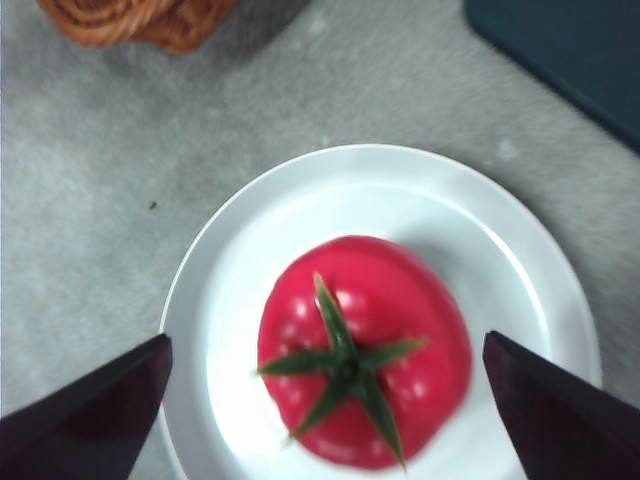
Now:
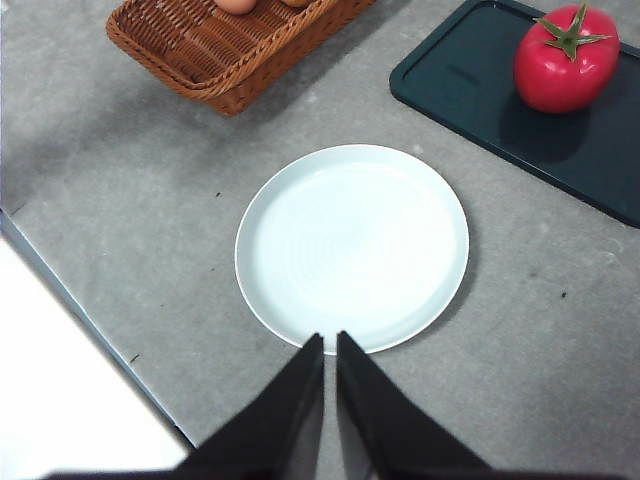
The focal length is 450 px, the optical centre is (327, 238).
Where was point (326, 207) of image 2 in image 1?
hidden
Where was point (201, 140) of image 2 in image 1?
[134, 99]
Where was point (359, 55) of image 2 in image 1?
out of view
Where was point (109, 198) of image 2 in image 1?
[4, 194]
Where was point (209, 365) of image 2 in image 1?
out of view
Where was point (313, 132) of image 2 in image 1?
[314, 96]
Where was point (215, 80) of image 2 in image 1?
[119, 6]
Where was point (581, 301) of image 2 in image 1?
out of view
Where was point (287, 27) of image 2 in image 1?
out of view
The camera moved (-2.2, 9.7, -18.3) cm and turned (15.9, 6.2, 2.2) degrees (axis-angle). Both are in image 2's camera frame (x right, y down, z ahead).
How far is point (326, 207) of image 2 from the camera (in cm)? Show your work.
Match in image 1: hidden, so can't triangulate
Depth ≈ 39.1 cm
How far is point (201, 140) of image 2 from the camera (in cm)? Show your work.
Match in image 1: (134, 99)
Lens distortion: small
Corrected for the turn = (134, 99) rotated by (-15.9, -6.2, -2.2) degrees = (80, 233)
Disparity in x = 80 - 201 = -121 px
Pixels from centre = 80 - 327 = -247 px
Depth = (focal length × move right - pixels from centre × move ahead) / disparity = (450 × (-2.2) - (-247) × (-18.3)) / (-121) = (-990 - 4520.1) / (-121) = -5510.1 / (-121) = 45.5 cm
